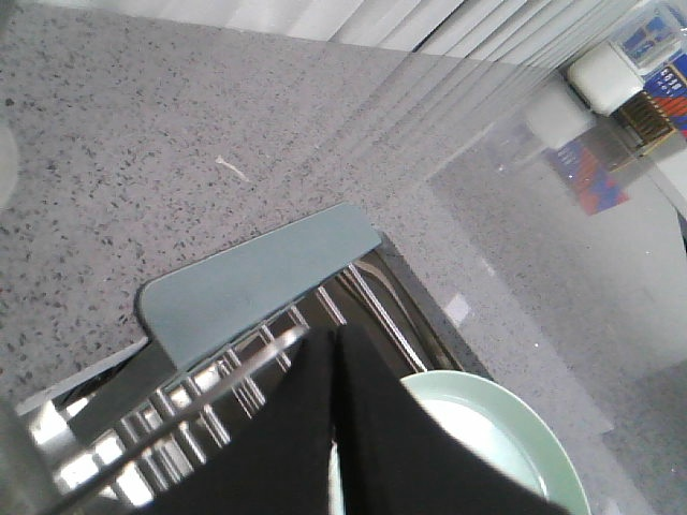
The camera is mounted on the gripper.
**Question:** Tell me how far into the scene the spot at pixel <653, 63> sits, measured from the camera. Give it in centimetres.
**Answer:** Close to 156.4 centimetres.

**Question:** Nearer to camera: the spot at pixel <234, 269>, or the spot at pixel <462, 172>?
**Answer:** It looks like the spot at pixel <234, 269> is nearer.

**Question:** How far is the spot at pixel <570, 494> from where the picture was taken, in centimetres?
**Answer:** 33.3 centimetres or so.

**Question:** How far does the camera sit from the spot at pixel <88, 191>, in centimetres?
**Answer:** Around 22.2 centimetres.

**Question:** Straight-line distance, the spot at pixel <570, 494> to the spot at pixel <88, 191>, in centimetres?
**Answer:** Just about 32.7 centimetres.

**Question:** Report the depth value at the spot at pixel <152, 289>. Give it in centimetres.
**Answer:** I'd say 21.3 centimetres.

